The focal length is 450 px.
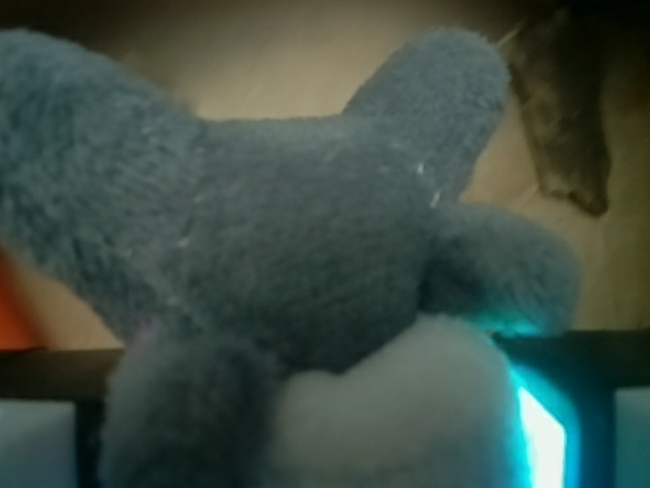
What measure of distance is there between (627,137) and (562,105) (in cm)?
2.8

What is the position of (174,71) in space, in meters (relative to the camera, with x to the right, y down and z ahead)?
(-0.054, -0.062, 0.156)

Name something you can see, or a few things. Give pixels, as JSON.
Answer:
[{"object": "gray animal", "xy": [279, 252]}]

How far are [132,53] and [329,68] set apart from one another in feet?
0.232

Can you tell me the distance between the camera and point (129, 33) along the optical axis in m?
0.153

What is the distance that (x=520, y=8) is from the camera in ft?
0.476

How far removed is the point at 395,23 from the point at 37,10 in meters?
0.125

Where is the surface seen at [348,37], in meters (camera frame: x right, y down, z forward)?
(0.009, -0.075, 0.158)

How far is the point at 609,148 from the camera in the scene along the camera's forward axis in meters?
0.154

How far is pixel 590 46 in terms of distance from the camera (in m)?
0.144

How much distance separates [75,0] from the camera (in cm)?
14.3

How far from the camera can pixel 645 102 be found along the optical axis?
14.8 centimetres

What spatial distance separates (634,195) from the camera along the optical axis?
0.514ft

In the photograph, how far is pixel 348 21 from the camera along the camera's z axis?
156mm
